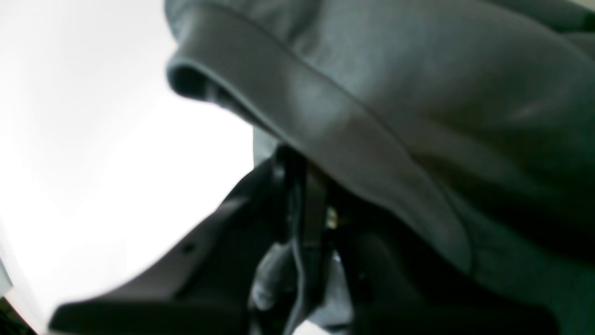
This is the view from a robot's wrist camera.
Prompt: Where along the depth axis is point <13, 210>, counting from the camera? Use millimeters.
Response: Roughly 216 millimeters from the viewpoint.

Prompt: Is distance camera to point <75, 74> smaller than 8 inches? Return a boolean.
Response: true

